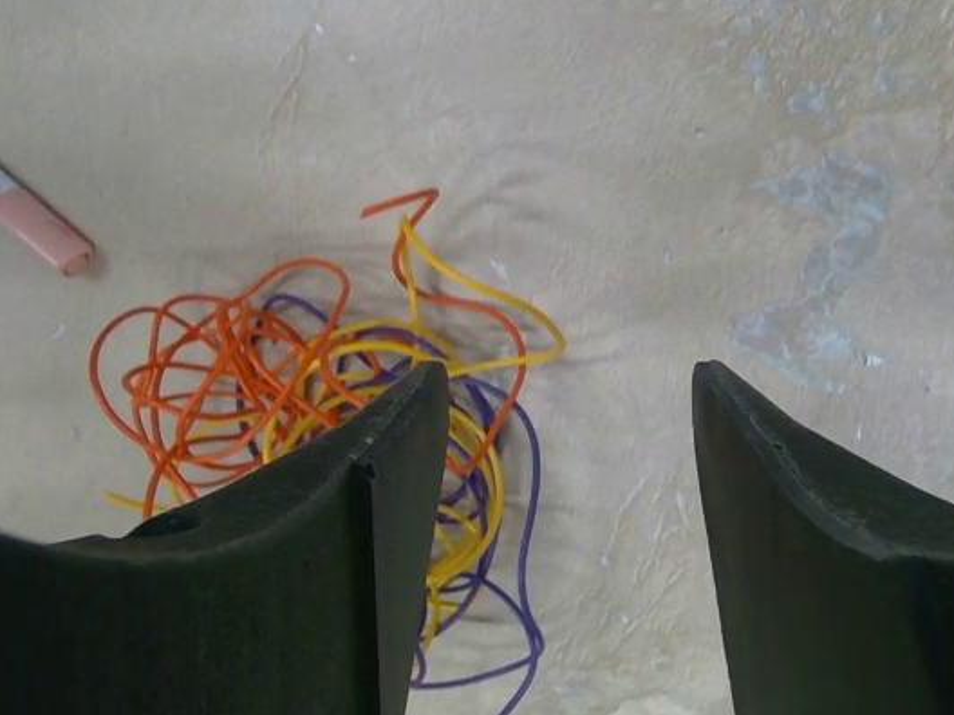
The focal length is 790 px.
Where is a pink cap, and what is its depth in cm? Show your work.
Location: (22, 212)
Edge pixels: (0, 195), (88, 268)
Span in the image = √((88 − 0)² + (268 − 195)²) = 114 px
True span ≈ 3.3 cm
Depth = focal length × true span / span in the image = 790 × 3.3 / 114 = 22.9 cm
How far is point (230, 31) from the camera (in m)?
0.217
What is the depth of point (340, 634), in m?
0.081
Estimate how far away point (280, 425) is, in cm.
22.9
